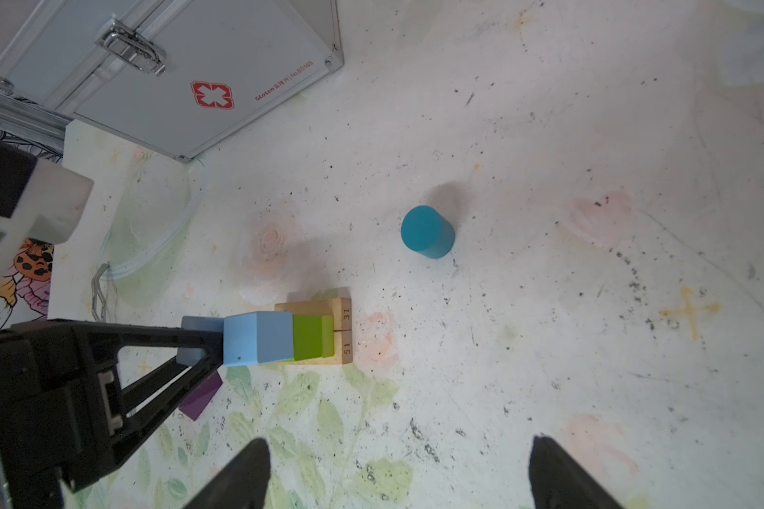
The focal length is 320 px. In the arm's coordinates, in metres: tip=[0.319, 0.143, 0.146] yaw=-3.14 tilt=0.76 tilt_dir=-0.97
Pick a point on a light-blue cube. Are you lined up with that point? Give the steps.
Light-blue cube: at (257, 332)
Spot straight below the gripper: (493, 379)
Error right in the image: about -0.120 m
Error up in the image: about 0.030 m
Image right, in the arm's axes = (cos(yaw), sin(yaw)) = (cos(-3.14), sin(-3.14)) = (-1.000, -0.002)
Image up, in the arm's axes = (-sin(yaw), cos(yaw)) = (0.002, -1.000)
Move = error right * image right + error up * image up = -0.120 * (-1.000, -0.002) + 0.030 * (0.002, -1.000) = (0.120, -0.030) m
Target = tip + move = (0.319, 0.143) + (0.120, -0.030) = (0.439, 0.113) m
Distance to move = sqrt(0.120^2 + (-0.030)^2) = 0.124 m
Lined up (within 0.02 m)? 0.124 >= 0.02, so no
